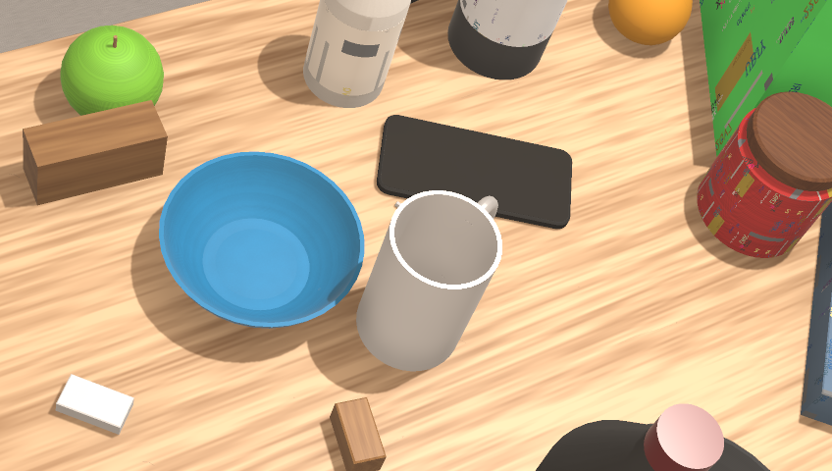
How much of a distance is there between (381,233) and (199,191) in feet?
0.43

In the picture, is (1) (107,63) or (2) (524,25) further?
(2) (524,25)

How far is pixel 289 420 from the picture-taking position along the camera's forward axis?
0.92 meters

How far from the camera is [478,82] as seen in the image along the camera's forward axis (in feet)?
3.61

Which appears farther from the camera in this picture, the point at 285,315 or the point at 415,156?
the point at 415,156

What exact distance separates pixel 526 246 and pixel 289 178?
17.7 cm

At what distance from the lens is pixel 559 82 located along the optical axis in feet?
3.67

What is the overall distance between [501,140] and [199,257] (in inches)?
9.73

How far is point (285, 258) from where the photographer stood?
97.5 cm

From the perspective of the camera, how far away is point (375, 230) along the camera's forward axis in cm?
100.9

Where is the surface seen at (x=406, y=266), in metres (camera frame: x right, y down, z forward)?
(-0.006, 0.019, 0.868)

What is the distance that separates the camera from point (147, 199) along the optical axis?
98.1 centimetres

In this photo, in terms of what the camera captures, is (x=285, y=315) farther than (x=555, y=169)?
No

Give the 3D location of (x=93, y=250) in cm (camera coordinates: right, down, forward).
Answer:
(-21.2, 1.0, 95.1)

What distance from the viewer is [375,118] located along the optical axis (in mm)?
1061

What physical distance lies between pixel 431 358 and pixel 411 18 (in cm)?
30.5

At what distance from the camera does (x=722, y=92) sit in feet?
3.67
